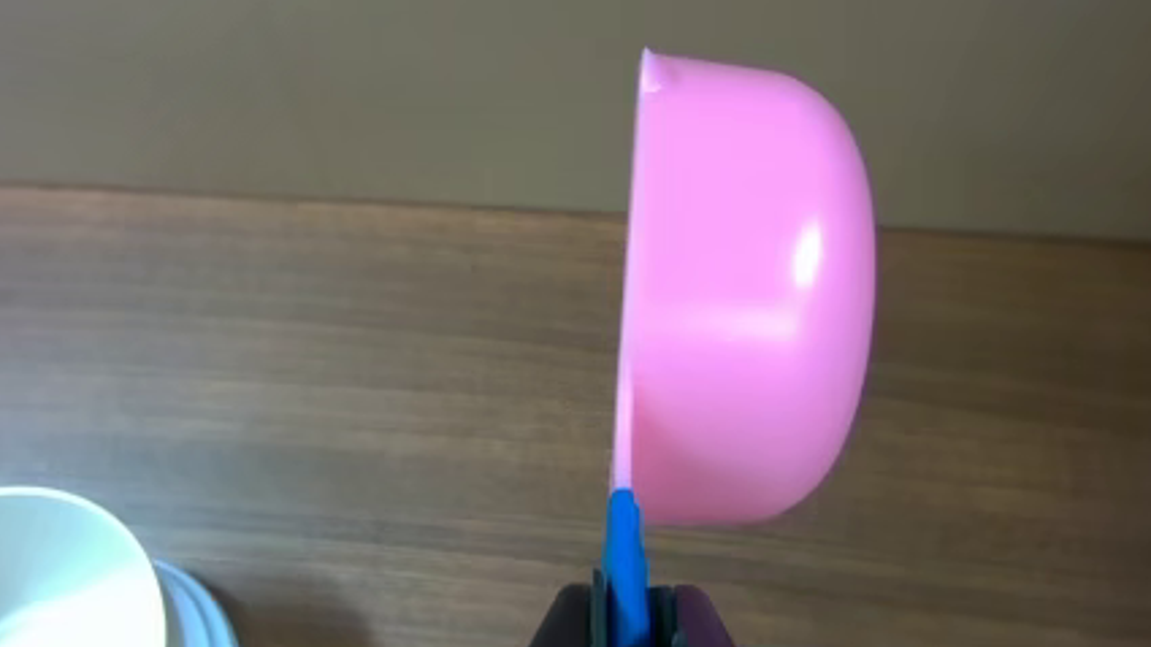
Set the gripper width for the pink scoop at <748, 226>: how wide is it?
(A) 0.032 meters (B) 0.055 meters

A

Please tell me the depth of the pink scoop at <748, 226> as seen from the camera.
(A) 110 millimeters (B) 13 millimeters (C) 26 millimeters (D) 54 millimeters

A

